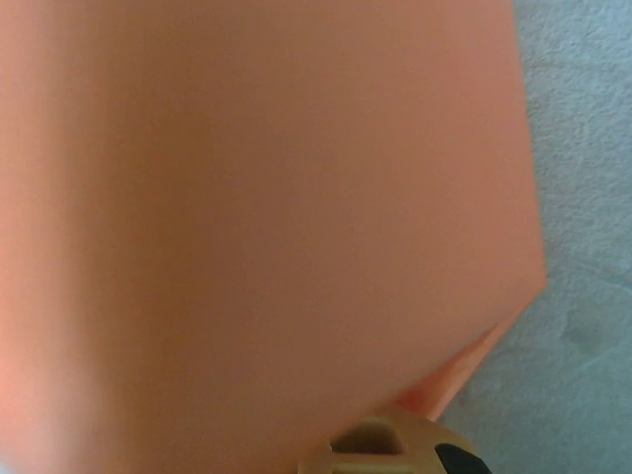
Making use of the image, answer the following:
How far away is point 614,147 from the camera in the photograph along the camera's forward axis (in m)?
0.06

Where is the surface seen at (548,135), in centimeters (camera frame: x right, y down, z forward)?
(3.6, -1.6, 6.9)

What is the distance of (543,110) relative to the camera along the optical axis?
0.07 m

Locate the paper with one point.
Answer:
(225,198)

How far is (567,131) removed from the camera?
6.7 cm

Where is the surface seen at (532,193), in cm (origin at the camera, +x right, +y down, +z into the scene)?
(3.4, -0.7, 7.0)

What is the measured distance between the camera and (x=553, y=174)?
0.07 metres

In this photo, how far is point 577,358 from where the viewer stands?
0.07 m

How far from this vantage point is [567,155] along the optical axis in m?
0.07

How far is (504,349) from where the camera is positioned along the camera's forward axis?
7.7 centimetres

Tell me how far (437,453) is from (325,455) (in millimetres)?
16

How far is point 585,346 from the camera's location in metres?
0.07

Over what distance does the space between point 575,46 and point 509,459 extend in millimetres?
70

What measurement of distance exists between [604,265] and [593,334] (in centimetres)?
1.1
